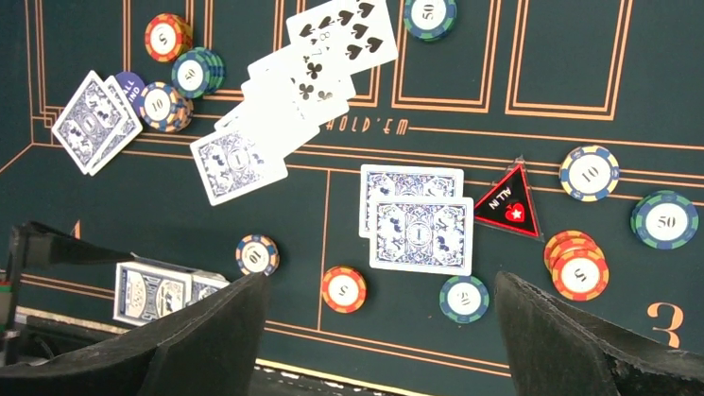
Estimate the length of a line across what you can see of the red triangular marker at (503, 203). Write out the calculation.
Real span ≈ 4.5 cm
Edge pixels: (474, 210), (531, 197)
Span in pixels = sqrt((531 - 474)^2 + (210 - 197)^2) = 58 px
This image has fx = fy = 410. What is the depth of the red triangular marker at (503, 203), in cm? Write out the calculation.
Depth = focal length * real span / span in pixels = 410 * 4.5 / 58 = 31.8 cm
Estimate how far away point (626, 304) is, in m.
0.315
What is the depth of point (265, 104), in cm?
36.8
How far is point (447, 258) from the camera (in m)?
0.338
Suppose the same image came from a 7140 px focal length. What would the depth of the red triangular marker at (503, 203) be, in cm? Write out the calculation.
Depth = focal length * real span / span in pixels = 7140 * 4.5 / 58 = 554.0 cm
